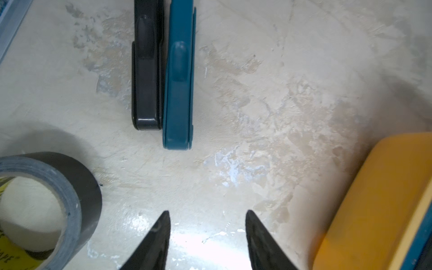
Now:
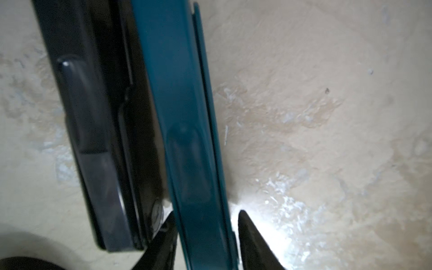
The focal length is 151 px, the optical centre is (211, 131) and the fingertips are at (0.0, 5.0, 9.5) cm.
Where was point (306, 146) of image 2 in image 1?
[247, 82]
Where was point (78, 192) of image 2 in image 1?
[109, 101]
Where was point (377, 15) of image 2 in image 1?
[271, 26]
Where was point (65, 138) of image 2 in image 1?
[109, 63]
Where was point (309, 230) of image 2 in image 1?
[252, 135]
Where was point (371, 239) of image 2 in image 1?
[286, 142]
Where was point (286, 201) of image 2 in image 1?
[238, 115]
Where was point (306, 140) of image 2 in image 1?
[247, 79]
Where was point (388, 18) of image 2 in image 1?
[275, 28]
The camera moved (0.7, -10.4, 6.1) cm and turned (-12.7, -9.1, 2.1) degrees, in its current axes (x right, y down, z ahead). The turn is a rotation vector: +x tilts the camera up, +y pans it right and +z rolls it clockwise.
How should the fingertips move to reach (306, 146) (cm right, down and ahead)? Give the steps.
Same point in image 1: (247, 82)
Lens distortion: small
With the camera's turn undone = (247, 82) rotated by (12.7, 9.1, -2.1) degrees = (276, 35)
Shift in y = 35 - 146 = -111 px
Pixels from centre = 35 - 131 = -96 px
Depth = (focal length * move down - pixels from centre * move ahead) / shift = (151 * (-10.4) - (-96) * 6.1) / (-111) = (-1570.4 - (-585.6)) / (-111) = -984.8 / (-111) = 8.9 cm
Right of the camera = (x - centre x) * depth / focal length = (306 - 211) * 8.9 / 151 = 5.6 cm
Down from the camera = (y - centre y) * depth / focal length = (146 - 131) * 8.9 / 151 = 0.9 cm
Offset = (right, down, depth) - fingertips = (5.6, 0.9, 8.9) - (0.0, 5.0, 9.5) = (5.6, -4.1, -0.6) cm
Is that point where the fingertips would close? no
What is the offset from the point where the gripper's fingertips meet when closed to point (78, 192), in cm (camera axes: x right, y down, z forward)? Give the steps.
Same point in image 1: (109, 101)
Lens distortion: small
With the camera's turn undone = (109, 101) rotated by (12.7, 9.1, -2.1) degrees = (134, 72)
Shift in y = 72 - 192 = -120 px
Pixels from centre = 72 - 131 = -59 px
Depth = (focal length * move down - pixels from centre * move ahead) / shift = (151 * (-10.4) - (-59) * 6.1) / (-120) = (-1570.4 - (-359.9)) / (-120) = -1210.5 / (-120) = 10.1 cm
Right of the camera ~ -8.9 cm
Down from the camera ~ 3.8 cm
Offset = (right, down, depth) - fingertips = (-8.9, 3.8, 10.1) - (0.0, 5.0, 9.5) = (-8.9, -1.2, 0.6) cm
Is that point where the fingertips would close? no
